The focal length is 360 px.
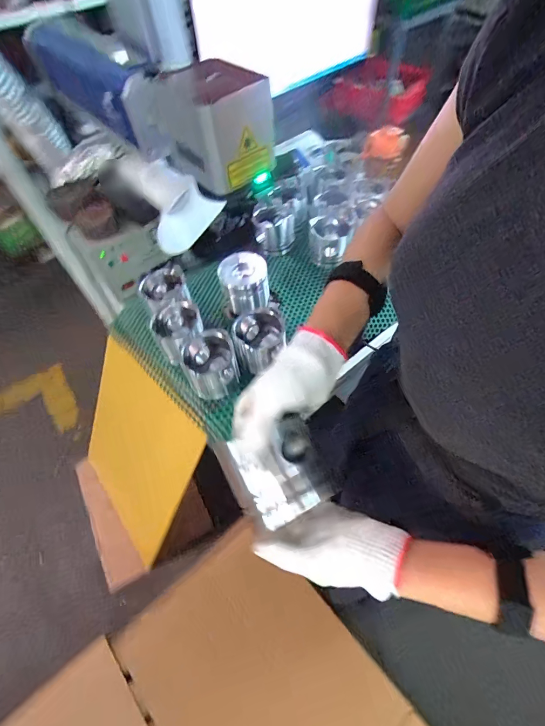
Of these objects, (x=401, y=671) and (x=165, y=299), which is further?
(x=401, y=671)

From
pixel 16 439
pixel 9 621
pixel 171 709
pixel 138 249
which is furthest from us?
pixel 16 439

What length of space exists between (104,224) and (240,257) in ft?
0.99

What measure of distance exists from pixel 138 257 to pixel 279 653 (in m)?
1.24

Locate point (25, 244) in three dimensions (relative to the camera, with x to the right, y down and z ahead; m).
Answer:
(-1.399, -0.671, 2.019)

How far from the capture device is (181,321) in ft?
2.29

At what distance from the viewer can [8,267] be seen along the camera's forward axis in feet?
6.97

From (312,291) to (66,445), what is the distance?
153.0cm

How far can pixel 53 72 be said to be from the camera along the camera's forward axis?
0.68 meters

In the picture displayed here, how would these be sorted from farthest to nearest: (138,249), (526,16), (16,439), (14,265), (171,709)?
(14,265)
(16,439)
(171,709)
(138,249)
(526,16)

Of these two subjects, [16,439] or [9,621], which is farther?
[16,439]

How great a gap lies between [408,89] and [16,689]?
3.54m

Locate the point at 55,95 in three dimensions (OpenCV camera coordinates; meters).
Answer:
(-0.449, -0.555, 0.739)

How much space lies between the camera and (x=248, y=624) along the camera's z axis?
112.7 centimetres

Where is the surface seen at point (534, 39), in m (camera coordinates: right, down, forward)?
(0.150, -0.186, 0.205)

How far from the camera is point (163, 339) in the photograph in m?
0.62

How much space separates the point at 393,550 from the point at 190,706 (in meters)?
1.01

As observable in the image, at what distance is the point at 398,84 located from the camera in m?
2.16

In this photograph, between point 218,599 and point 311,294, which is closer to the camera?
point 311,294

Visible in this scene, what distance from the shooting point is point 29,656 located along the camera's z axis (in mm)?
1374

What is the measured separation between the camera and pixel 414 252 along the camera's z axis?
0.28m

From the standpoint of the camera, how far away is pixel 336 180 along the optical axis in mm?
918

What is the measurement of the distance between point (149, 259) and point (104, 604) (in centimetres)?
155.0
